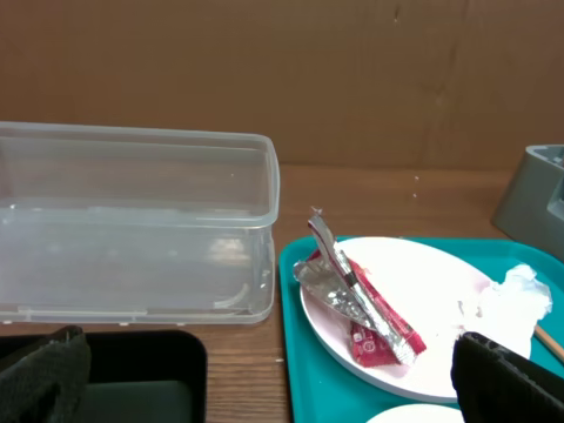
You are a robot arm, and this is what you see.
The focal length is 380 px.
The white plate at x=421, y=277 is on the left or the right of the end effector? From what I can see, right.
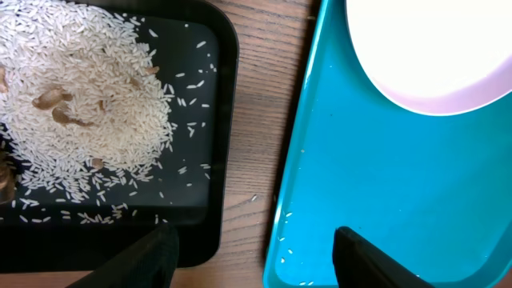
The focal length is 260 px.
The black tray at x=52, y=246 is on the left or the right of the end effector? From what I can see, left.
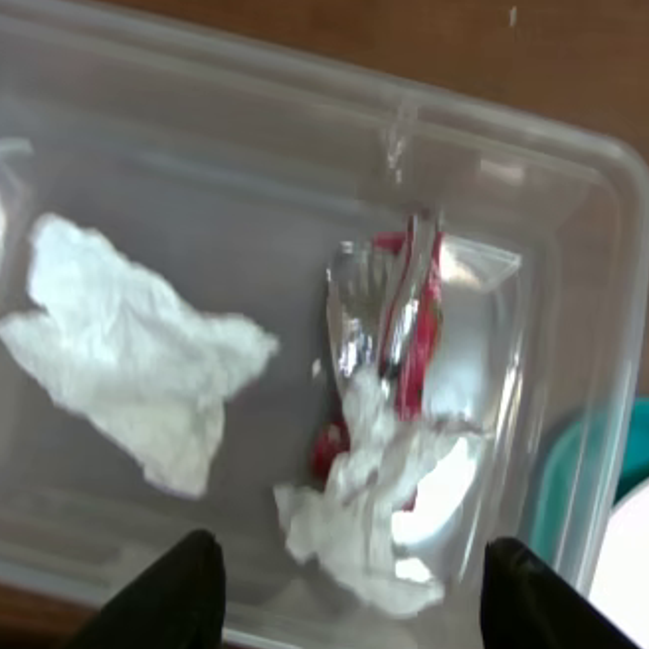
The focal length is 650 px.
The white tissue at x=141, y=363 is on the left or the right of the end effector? From what I can see, left.
